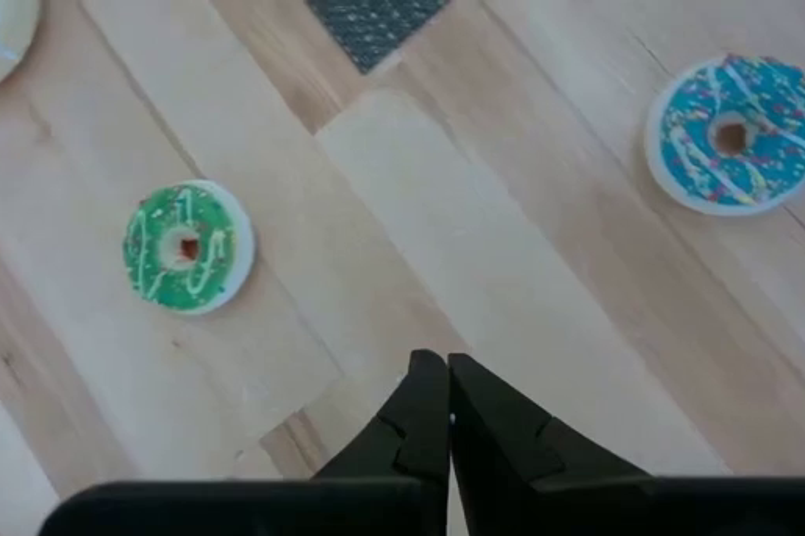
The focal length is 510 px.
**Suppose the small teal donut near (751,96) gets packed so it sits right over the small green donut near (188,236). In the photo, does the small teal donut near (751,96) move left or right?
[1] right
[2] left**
2

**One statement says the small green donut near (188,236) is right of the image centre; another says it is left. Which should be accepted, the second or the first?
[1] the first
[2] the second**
2

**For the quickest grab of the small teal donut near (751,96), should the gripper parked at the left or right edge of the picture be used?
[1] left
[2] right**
2

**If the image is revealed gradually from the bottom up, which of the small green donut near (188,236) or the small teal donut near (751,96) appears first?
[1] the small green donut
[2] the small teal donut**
1

